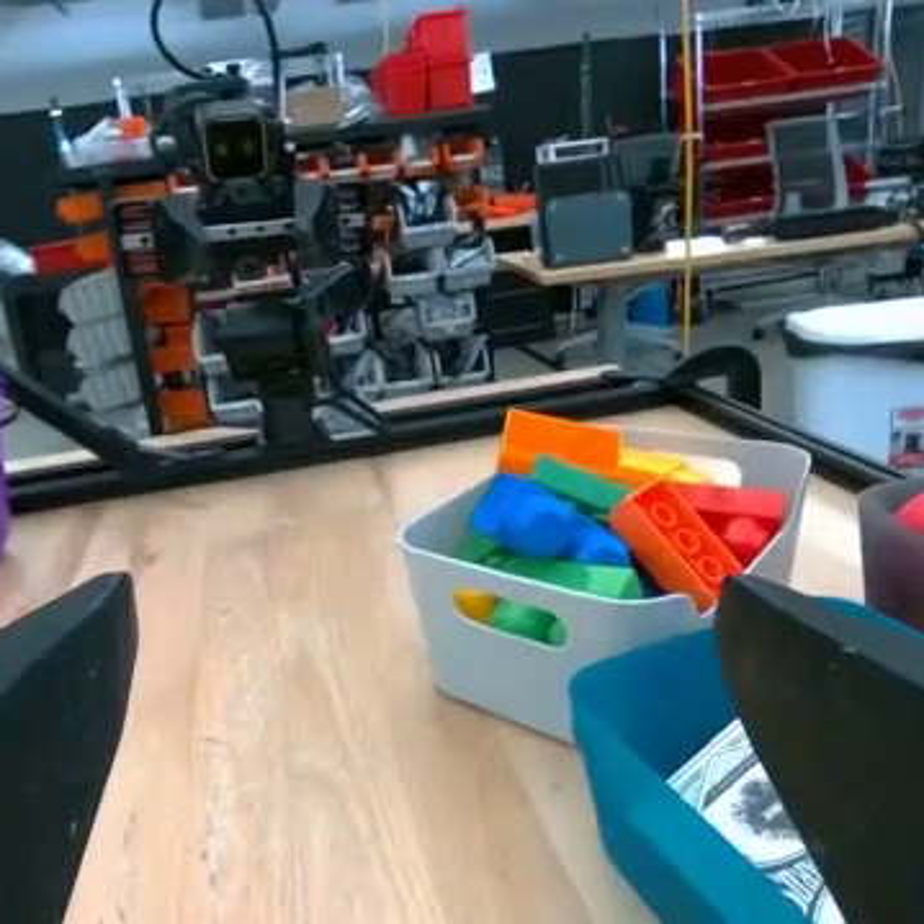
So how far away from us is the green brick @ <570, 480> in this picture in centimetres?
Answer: 41.2
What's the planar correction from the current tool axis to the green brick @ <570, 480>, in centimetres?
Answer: right 9.3 and down 9.4
